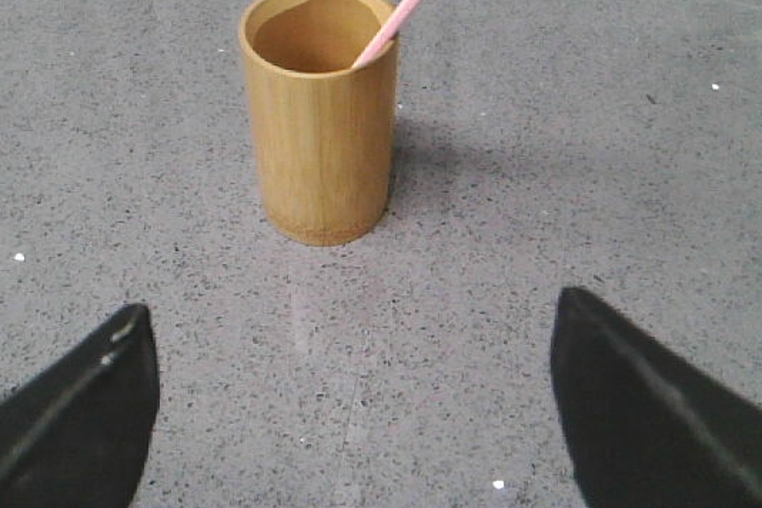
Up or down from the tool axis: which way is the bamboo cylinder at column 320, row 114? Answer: down
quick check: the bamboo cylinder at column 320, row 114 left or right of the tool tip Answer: left
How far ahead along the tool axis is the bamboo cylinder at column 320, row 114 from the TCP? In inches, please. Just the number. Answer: 8.7
